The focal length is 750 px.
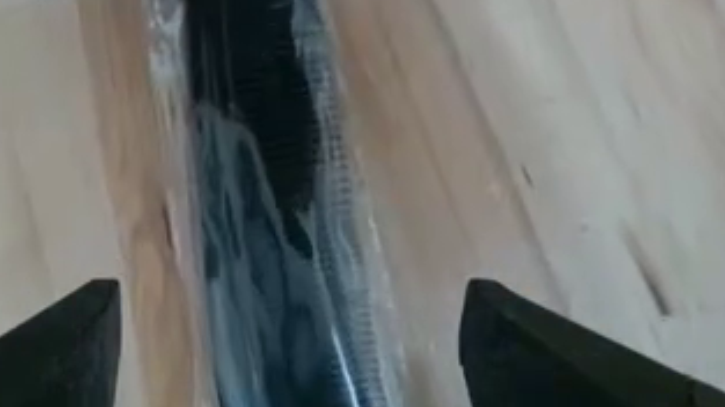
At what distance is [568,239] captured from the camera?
149 millimetres

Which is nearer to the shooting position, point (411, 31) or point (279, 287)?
point (279, 287)

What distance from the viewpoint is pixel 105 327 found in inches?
3.59

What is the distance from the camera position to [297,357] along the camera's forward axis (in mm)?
137

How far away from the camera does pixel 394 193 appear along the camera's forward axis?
5.93 inches

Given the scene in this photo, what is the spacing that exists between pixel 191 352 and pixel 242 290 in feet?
0.049

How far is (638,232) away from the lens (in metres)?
0.150

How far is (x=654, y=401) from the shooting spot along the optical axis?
7.6 centimetres

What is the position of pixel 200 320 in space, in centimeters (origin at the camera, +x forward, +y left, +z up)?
(13.9, 3.1, -2.2)

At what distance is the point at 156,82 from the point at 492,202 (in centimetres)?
7.3

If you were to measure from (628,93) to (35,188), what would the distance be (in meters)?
0.122

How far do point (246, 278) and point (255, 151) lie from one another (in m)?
0.027

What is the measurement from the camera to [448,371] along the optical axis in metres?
0.139

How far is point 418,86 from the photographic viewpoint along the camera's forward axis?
0.160 metres

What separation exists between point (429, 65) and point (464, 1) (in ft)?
0.060

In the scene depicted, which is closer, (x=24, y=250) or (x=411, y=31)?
(x=24, y=250)

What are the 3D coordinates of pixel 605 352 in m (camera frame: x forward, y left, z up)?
(0.088, -0.026, -0.016)

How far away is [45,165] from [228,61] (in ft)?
0.146

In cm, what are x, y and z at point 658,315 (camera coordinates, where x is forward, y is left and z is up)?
(14.4, -5.1, -2.0)

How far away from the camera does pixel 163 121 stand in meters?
0.154
